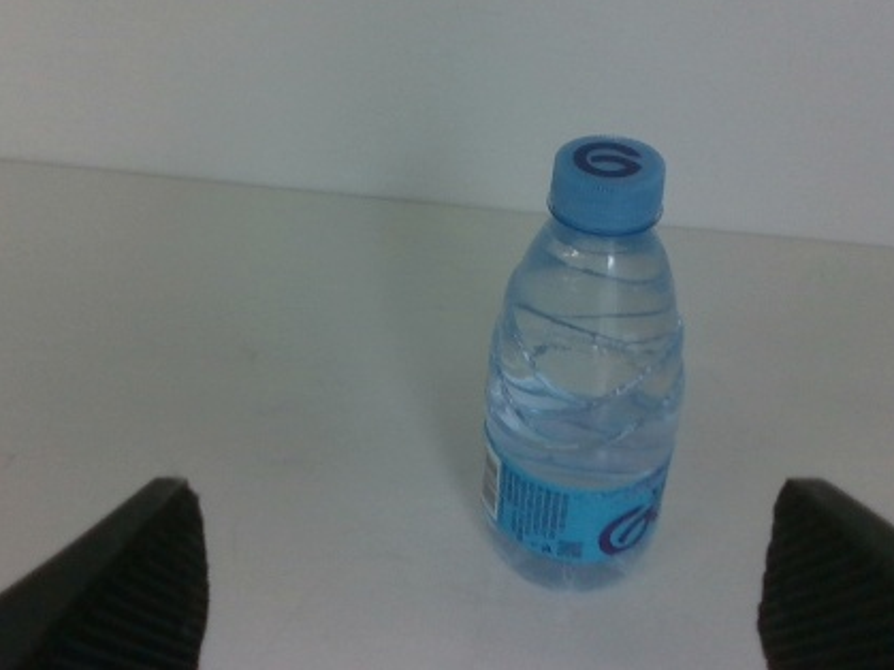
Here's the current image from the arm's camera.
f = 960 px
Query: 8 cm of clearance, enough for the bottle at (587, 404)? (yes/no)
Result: Yes.
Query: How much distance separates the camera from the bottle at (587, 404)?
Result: Roughly 28.7 cm.
